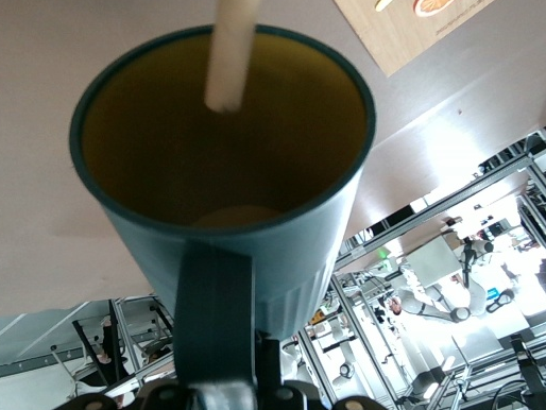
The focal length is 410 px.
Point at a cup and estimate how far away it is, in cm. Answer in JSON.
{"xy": [237, 250], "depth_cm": 9.3}
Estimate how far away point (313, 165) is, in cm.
15.2
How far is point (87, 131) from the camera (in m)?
0.111
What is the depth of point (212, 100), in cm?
14.0
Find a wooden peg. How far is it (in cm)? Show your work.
Location: (236, 27)
Opposite edges: (213, 33), (253, 39)
Apparent span = √((253 − 213)² + (39 − 33)²) = 40 px
Physical span ≈ 1.2 cm
Depth = focal length × physical span / apparent span = 410 × 1.2 / 40 = 12.3 cm
